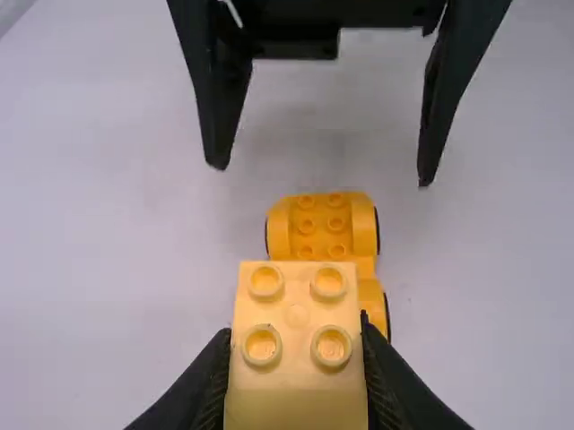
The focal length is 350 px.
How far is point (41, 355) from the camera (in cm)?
19.5
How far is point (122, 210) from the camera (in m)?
0.245
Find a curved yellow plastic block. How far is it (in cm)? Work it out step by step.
Location: (296, 362)
Opposite edges: (231, 345), (361, 345)
Size in pixels = 361 − 231 = 130 px
Real size ≈ 3.1 cm
Distance = focal length × real size ÷ size in pixels = 350 × 3.1 ÷ 130 = 8.3 cm
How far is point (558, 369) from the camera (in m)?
0.155
